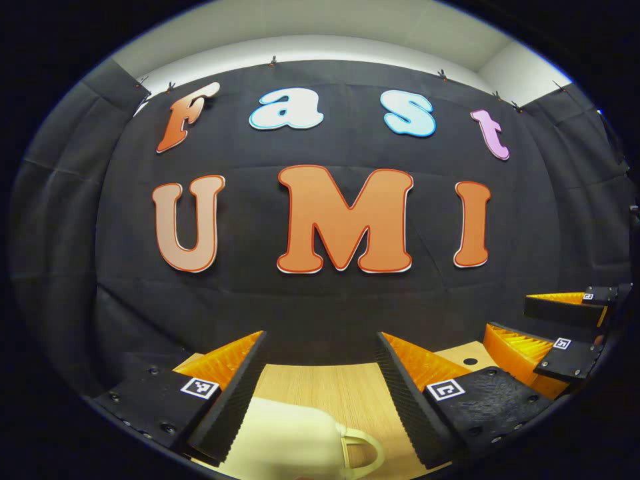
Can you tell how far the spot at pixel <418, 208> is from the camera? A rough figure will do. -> 564mm
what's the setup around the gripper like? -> it's over a light wood-look surface with black cloth hung up behind it.
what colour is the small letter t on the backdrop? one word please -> pink
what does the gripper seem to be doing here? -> reaching for a pale jug
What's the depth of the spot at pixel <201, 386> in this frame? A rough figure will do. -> 55mm
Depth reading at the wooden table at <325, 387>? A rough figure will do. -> 494mm
